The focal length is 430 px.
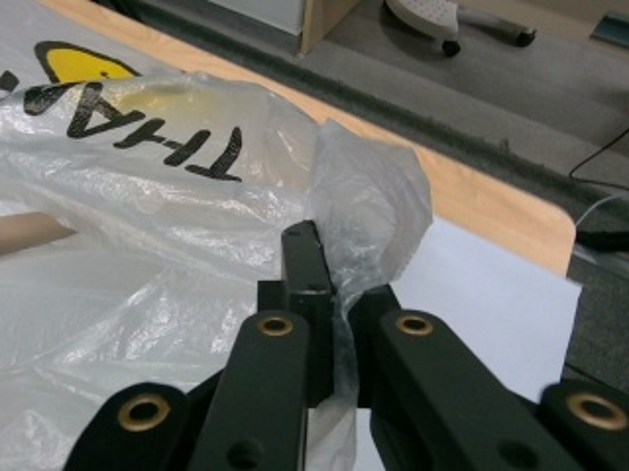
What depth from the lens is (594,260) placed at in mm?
1248

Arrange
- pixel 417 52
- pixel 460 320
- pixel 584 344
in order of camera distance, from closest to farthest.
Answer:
pixel 460 320 < pixel 584 344 < pixel 417 52

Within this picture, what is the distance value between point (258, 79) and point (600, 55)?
1.801m

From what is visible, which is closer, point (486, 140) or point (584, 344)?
point (584, 344)

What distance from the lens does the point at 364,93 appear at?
144.1 centimetres

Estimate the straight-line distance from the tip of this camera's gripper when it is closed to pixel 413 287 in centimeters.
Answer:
23.4

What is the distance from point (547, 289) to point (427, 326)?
321 mm

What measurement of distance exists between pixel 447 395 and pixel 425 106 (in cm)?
149.1

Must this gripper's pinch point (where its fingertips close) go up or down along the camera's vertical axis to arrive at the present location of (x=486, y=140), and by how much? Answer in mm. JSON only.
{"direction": "up", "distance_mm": 302}

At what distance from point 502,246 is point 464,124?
1.122m

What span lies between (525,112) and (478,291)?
1.357 m

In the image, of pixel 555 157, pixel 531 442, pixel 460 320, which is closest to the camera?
pixel 531 442

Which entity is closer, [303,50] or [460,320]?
[460,320]

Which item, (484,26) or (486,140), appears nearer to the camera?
(486,140)

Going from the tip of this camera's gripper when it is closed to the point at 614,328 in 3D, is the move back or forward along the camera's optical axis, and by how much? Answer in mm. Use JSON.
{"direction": "forward", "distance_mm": 1057}

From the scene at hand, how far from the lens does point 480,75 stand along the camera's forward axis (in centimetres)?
157.9

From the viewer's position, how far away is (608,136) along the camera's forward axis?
1.461m

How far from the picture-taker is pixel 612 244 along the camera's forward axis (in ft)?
3.819

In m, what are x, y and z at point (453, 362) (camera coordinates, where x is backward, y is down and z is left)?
(-0.064, 0.019, -0.020)

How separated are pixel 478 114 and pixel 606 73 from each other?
63.5cm

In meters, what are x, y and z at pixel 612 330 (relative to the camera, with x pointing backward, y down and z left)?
(-1.166, 0.245, -0.759)

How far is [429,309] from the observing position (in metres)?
0.323

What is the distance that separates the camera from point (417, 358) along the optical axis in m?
0.065

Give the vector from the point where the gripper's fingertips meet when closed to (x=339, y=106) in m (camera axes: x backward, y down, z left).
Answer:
(-1.281, -0.423, -0.078)

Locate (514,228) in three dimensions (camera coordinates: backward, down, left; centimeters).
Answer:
(-40.7, -0.6, -18.0)

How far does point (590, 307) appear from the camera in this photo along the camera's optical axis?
1.197m

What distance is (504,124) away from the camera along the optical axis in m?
1.433
